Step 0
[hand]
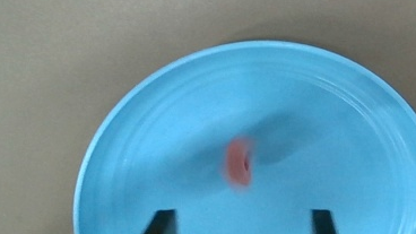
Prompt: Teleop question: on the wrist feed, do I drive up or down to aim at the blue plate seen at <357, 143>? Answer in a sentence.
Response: Per the wrist feed, pointing the jaws at the blue plate seen at <357, 143> needs a move up.

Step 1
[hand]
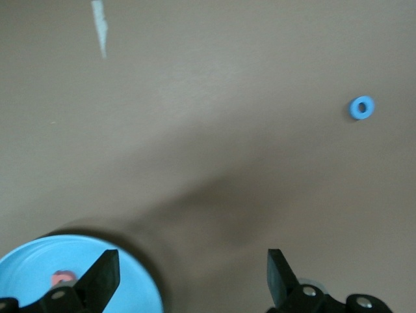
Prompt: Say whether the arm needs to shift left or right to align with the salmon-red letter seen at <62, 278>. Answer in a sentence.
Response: Relative to my fingers, the salmon-red letter seen at <62, 278> is on my left.

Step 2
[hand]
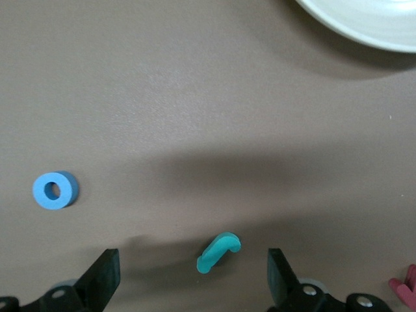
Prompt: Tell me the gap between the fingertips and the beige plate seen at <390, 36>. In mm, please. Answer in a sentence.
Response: From the end effector fingertips to the beige plate seen at <390, 36> it is 174 mm.

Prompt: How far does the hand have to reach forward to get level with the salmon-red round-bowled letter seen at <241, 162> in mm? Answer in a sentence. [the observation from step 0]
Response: Measured along the approach axis, the fingertips are short of the salmon-red round-bowled letter seen at <241, 162> by 76 mm.

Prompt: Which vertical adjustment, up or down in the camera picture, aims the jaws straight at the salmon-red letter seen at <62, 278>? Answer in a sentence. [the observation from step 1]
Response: Going by the hand-eye camera, the hand must shift toward the salmon-red letter seen at <62, 278> down.

